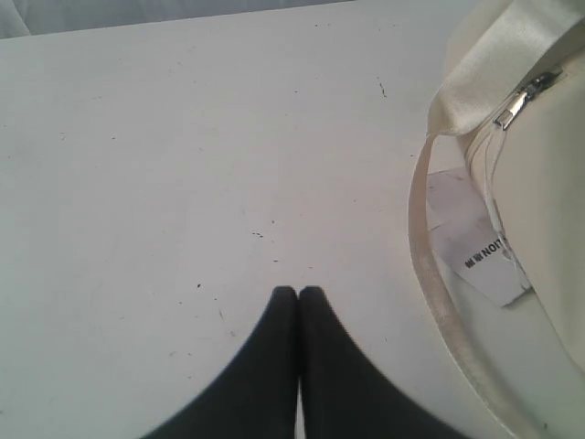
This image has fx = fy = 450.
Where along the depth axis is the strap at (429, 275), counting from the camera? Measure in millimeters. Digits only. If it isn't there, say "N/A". 266
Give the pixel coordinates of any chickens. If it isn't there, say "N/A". N/A
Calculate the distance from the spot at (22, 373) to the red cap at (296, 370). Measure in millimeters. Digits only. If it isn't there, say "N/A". N/A
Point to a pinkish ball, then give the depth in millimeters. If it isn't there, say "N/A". N/A
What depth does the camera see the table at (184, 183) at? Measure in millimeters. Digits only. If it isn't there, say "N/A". 357
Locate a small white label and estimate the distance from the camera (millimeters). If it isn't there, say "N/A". (471, 240), 283 millimetres
